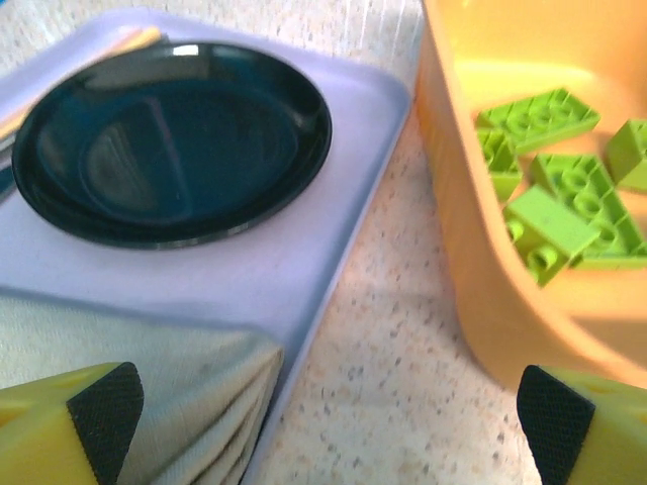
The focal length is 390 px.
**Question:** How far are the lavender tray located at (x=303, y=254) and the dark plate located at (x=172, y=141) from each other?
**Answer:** 9.3cm or so.

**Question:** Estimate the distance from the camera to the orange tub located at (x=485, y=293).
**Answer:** Roughly 12.2cm.

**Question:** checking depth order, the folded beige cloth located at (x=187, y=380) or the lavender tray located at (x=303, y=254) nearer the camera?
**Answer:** The folded beige cloth, I think.

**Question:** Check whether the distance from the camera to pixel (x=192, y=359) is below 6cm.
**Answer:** No

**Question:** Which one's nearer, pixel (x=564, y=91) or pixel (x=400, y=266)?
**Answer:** Pixel (x=400, y=266), by the look of it.

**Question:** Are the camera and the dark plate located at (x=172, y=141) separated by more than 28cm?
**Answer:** No

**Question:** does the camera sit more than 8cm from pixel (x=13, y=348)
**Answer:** Yes

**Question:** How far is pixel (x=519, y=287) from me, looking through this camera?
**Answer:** Roughly 10.1cm from the viewpoint.

